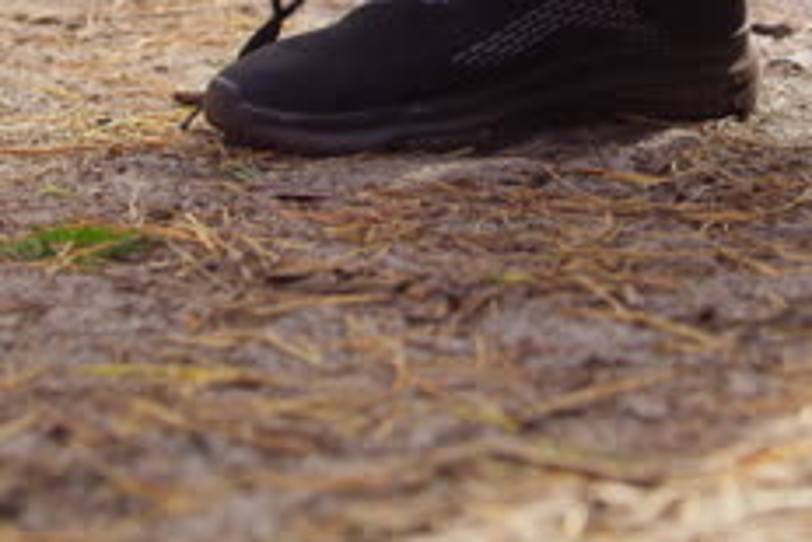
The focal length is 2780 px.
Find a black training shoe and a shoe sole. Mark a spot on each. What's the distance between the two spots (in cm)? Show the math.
Black training shoe: at (516, 33), depth ≈ 143.8 cm
Shoe sole: at (505, 106), depth ≈ 144.8 cm
Difference in the image plane ≈ 3.9 cm
Depth difference = 144.8 - 143.8 = 1.0 cm
Straight-line distance = √(difference in the image plane² + depth difference²) = √(3.9² + 1.0²) = 4.0 cm
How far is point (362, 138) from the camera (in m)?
1.425
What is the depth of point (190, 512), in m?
1.019
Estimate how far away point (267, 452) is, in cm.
105.9
